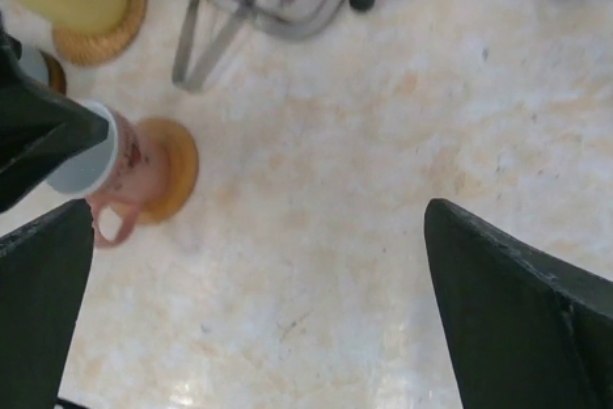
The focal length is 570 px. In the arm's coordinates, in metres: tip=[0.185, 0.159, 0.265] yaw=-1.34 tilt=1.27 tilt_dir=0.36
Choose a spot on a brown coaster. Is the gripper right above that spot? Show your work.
Brown coaster: at (89, 50)
Spot straight below the gripper: (413, 297)
Gap right in the picture ≈ -0.275 m
Gap up in the picture ≈ 0.231 m
Picture right, in the arm's axes = (cos(yaw), sin(yaw)) = (cos(-1.34), sin(-1.34)) = (0.229, -0.973)
Picture up, in the arm's axes = (-sin(yaw), cos(yaw)) = (0.973, 0.229)
Move = gap right × picture right + gap up × picture up = -0.275 × (0.229, -0.973) + 0.231 × (0.973, 0.229) = (0.162, 0.320) m
New position = tip + move = (0.185, 0.159) + (0.162, 0.320) = (0.347, 0.479) m
Distance to move = √(0.162² + 0.320²) = 0.359 m
Lined up (within 0.02 m)? 0.359 ≥ 0.02, so no
